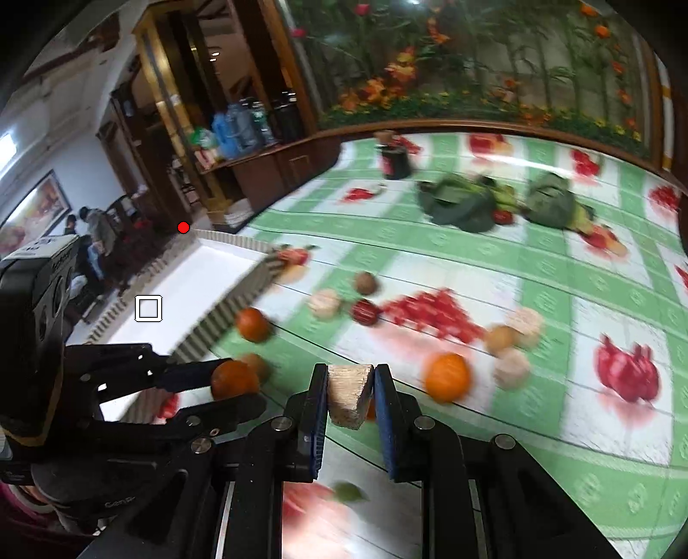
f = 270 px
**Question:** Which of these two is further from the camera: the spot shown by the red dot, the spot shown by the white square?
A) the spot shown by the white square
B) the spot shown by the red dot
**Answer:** B) the spot shown by the red dot

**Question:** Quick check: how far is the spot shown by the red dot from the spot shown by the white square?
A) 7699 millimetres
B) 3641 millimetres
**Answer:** B) 3641 millimetres

